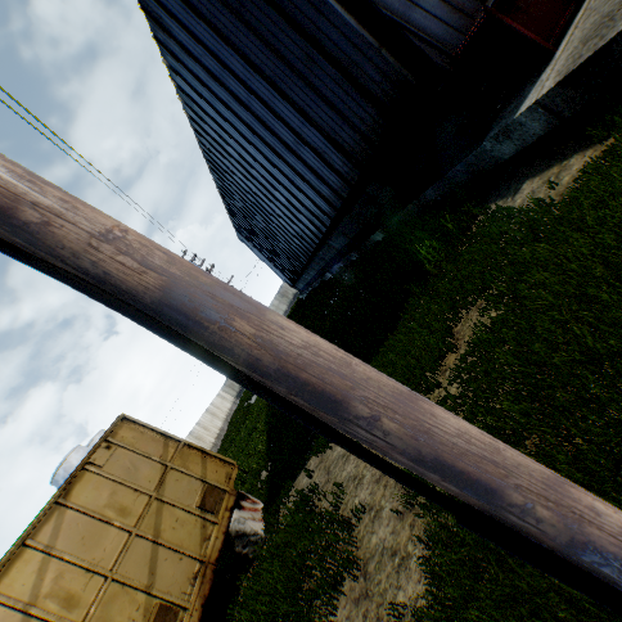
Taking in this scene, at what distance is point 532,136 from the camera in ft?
20.7

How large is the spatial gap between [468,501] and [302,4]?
357 inches

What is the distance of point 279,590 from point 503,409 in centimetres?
447

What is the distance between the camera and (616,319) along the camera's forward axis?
2.98 meters

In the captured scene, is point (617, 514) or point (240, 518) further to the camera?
point (240, 518)

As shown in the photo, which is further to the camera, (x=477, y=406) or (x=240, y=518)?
(x=240, y=518)

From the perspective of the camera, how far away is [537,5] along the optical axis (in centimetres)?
596

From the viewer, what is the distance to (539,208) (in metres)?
5.16

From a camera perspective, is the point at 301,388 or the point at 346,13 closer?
the point at 301,388

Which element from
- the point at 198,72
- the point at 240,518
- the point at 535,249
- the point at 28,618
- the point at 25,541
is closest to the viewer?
the point at 535,249

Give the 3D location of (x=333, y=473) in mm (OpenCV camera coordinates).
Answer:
(392, 2866, 7382)

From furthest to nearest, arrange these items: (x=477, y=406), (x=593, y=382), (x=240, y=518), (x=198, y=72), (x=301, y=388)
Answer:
(x=198, y=72) > (x=240, y=518) > (x=477, y=406) > (x=593, y=382) > (x=301, y=388)

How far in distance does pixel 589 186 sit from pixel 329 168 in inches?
363

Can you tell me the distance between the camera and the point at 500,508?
1206 mm

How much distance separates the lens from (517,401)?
3635 millimetres

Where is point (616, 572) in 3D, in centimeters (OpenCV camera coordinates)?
(88, 76, 123)

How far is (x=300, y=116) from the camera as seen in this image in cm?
1127

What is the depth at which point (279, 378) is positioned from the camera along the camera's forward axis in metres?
1.15

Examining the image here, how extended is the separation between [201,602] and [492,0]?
11092 millimetres

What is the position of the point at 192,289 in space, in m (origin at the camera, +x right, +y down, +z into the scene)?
(-0.33, -0.06, 1.12)

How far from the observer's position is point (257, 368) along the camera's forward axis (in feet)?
3.75

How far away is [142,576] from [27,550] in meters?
1.96

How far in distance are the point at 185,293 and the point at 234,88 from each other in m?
14.6
